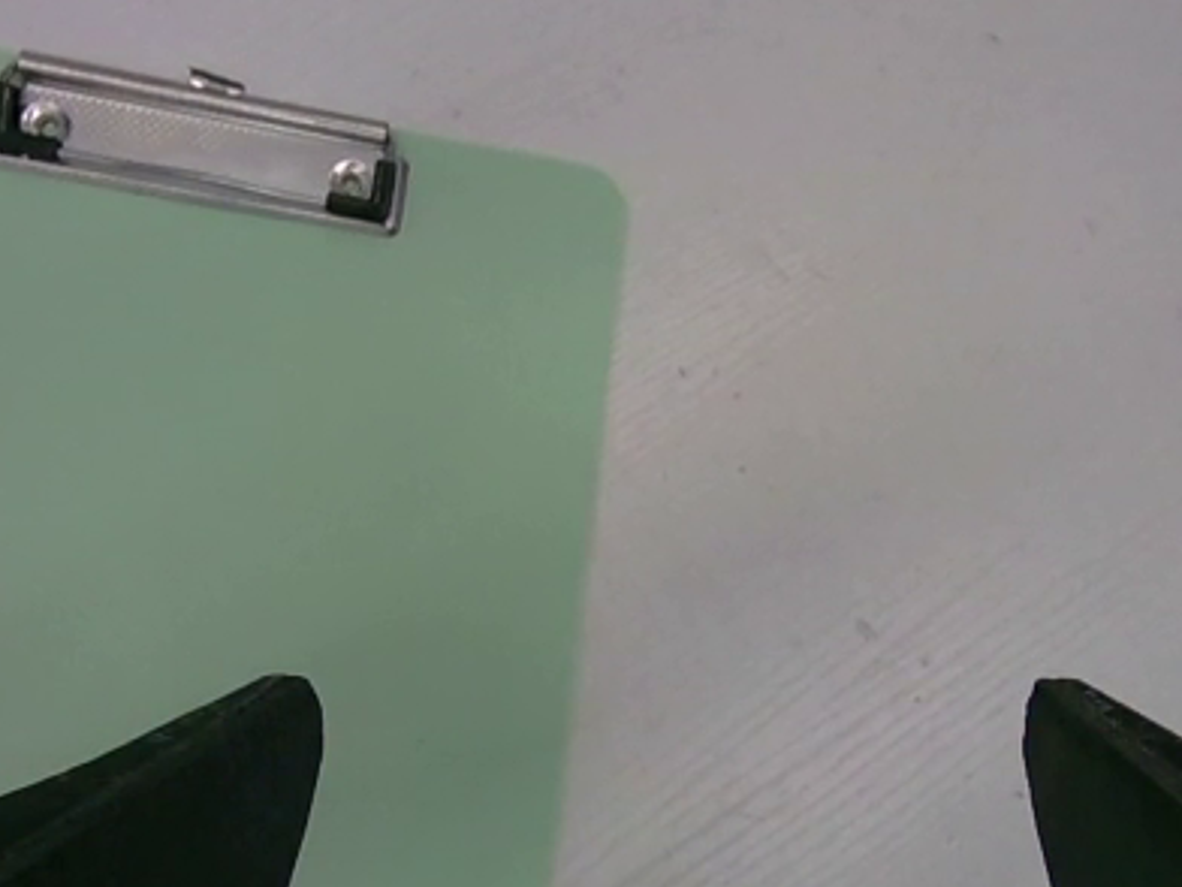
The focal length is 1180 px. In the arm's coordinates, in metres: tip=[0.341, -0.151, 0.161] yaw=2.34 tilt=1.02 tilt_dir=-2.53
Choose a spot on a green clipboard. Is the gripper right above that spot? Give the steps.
Green clipboard: at (97, 454)
Going straight down, the gripper lands at: (545, 710)
Offset right in the picture: about -0.110 m
Offset up in the picture: about 0.063 m
Picture right, in the arm's axes = (cos(yaw), sin(yaw)) = (cos(2.34), sin(2.34)) = (-0.696, 0.718)
Picture up, in the arm's axes = (-sin(yaw), cos(yaw)) = (-0.718, -0.696)
Move = offset right * picture right + offset up * picture up = -0.110 * (-0.696, 0.718) + 0.063 * (-0.718, -0.696) = (0.031, -0.123) m
New position = tip + move = (0.341, -0.151) + (0.031, -0.123) = (0.372, -0.274) m
Length of the move = sqrt(0.031^2 + (-0.123)^2) = 0.127 m
Lined up (within 0.02 m)? 0.127 >= 0.02, so no
